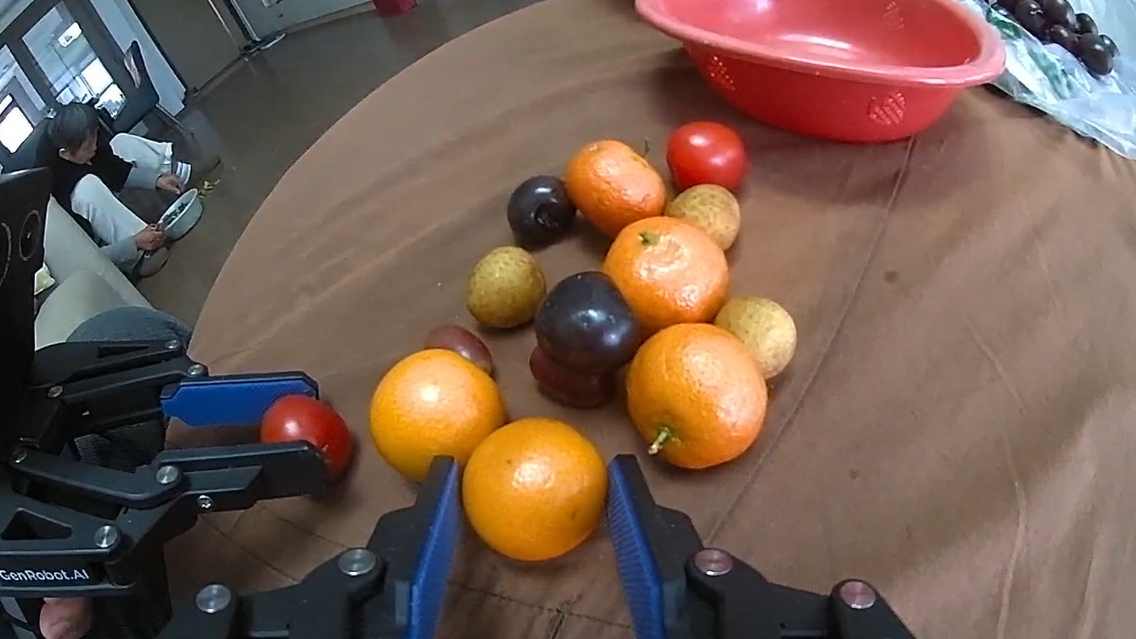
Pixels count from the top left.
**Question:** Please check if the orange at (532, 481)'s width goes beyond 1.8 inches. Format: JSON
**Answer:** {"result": false}

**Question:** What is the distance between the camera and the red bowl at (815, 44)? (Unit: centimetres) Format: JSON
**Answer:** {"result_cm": 22.9}

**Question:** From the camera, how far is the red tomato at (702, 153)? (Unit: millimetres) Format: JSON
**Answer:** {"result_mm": 167}

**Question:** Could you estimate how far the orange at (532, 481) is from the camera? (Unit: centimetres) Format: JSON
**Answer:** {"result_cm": 10.9}

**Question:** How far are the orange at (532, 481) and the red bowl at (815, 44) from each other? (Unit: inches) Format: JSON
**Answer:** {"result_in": 12.0}

